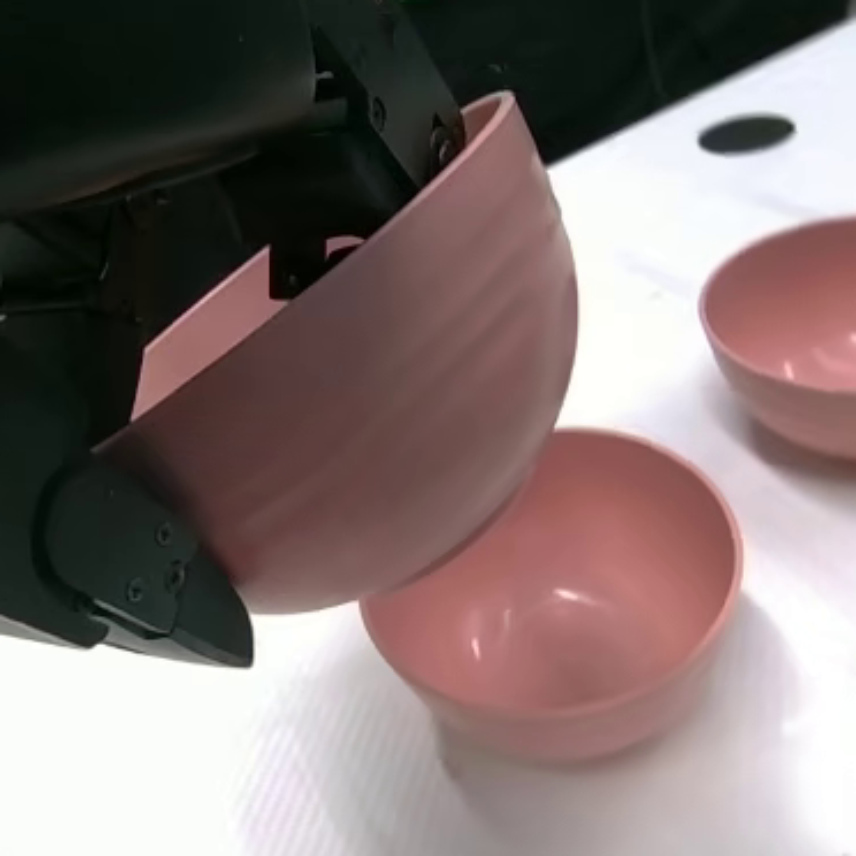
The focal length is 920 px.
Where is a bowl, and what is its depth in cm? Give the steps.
Position in the image: (558, 643)
Endpoints: (447, 726), (715, 491)
Span in the image = sqrt((715 - 447)^2 + (726 - 491)^2) = 356 px
True span: about 11.2 cm
Depth = focal length * true span / span in the image = 920 * 11.2 / 356 = 28.9 cm
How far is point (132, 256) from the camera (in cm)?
13.9
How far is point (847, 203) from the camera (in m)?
0.50
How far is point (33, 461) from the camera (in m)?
0.10
